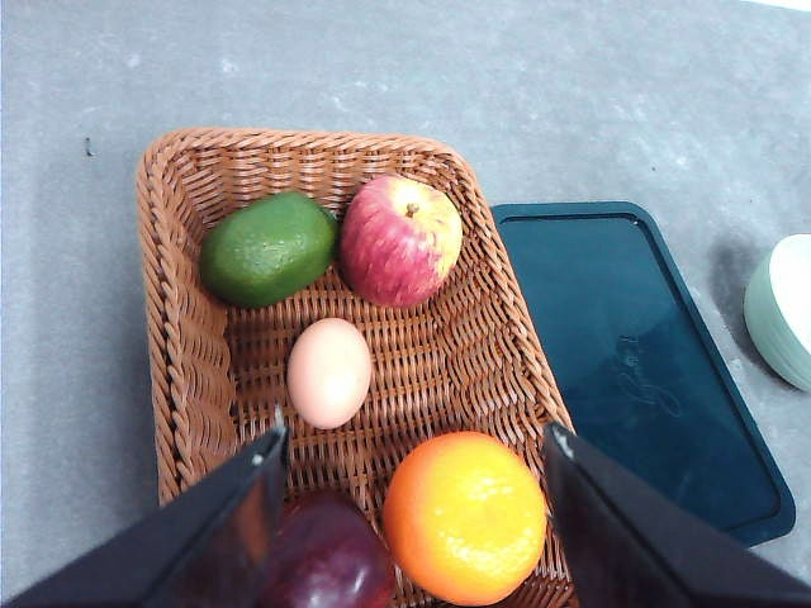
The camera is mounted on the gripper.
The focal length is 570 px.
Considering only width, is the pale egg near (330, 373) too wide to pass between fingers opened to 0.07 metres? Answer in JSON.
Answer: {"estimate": false}
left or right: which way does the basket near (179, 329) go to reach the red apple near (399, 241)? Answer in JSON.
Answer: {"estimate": "right"}
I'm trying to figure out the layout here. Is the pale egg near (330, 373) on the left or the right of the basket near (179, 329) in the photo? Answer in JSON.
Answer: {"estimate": "right"}
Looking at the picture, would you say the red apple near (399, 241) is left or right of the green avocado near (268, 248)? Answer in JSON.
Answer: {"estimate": "right"}
